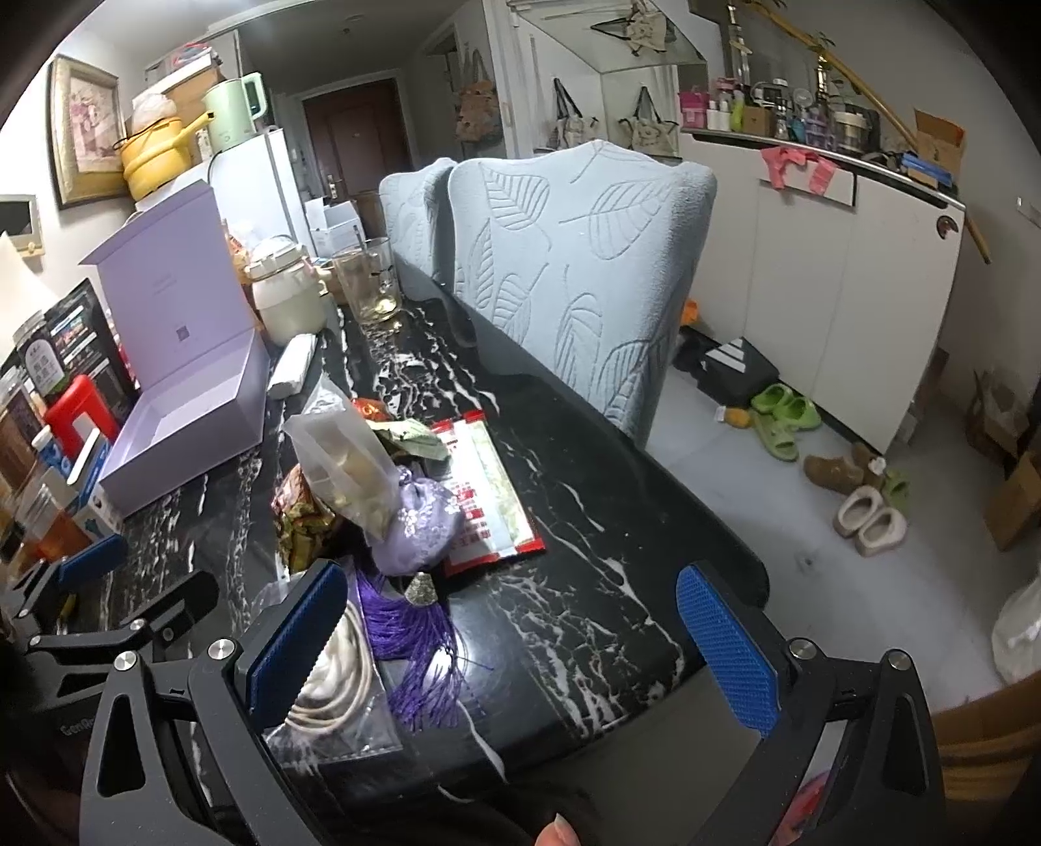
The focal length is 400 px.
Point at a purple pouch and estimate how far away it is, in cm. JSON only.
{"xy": [428, 521], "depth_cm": 20.7}
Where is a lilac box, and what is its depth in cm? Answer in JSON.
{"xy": [182, 315], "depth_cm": 39.5}
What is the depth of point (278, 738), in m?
0.146
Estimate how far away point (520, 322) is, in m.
0.484
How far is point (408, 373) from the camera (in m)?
0.399
